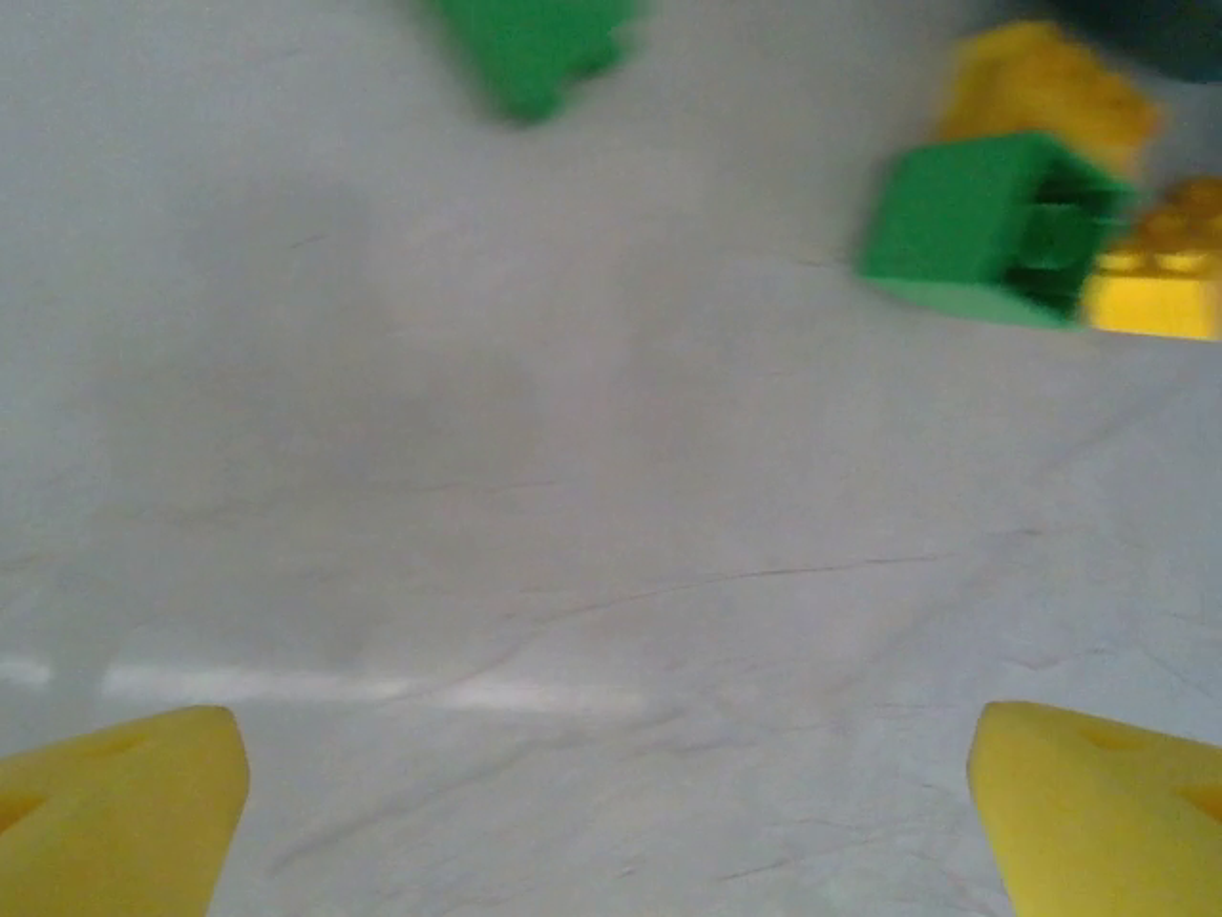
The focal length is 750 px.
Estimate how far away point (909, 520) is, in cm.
21.4
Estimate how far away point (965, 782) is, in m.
0.26
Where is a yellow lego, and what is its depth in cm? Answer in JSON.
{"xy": [1024, 77], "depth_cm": 16.6}
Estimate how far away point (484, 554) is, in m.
0.17
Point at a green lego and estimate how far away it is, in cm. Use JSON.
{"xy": [990, 230], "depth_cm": 15.1}
